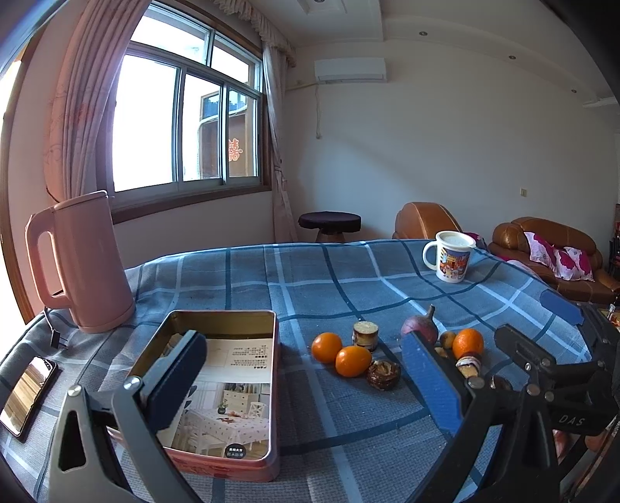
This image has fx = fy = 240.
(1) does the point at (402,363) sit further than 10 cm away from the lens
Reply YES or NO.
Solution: YES
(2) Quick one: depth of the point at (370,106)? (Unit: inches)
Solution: ~80.5 in
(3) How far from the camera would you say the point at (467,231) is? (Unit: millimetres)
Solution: ~2142 mm
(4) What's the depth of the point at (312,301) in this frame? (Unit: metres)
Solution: ~0.399 m
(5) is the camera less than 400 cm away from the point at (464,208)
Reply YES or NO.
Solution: YES
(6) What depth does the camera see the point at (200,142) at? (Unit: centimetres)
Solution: ~147.3 cm
